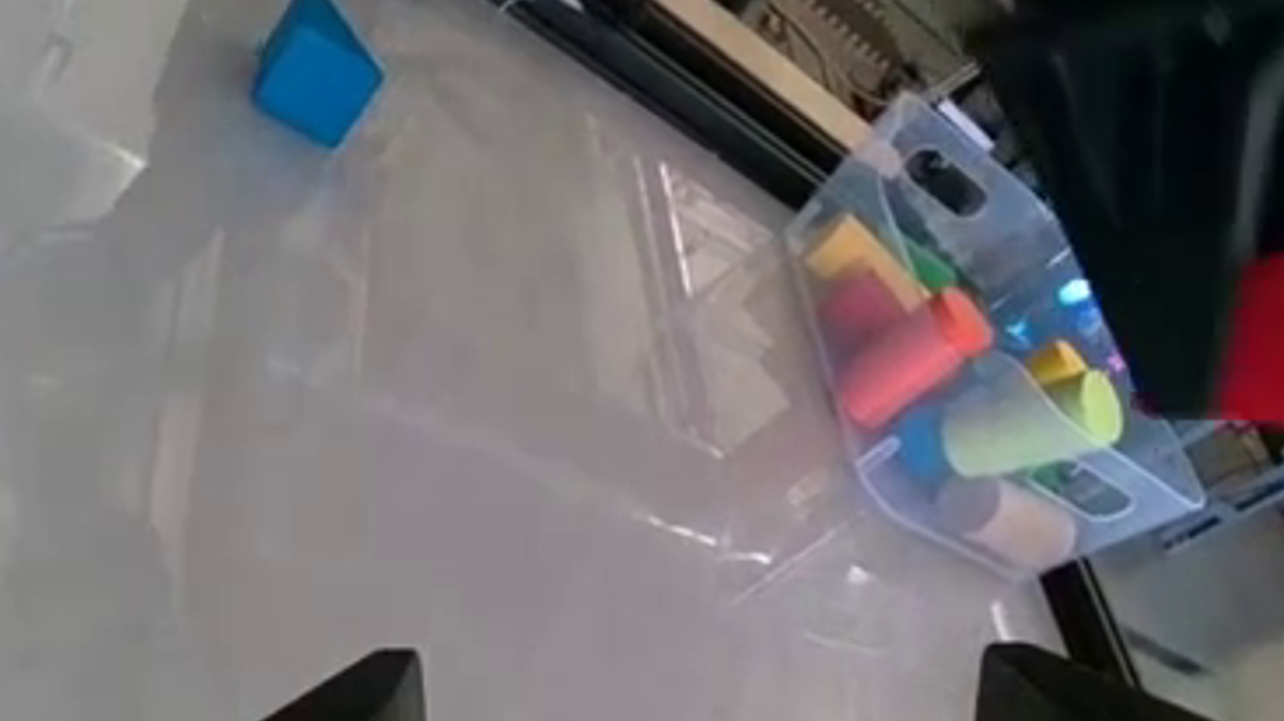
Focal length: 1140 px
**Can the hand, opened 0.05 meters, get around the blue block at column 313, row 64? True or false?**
true

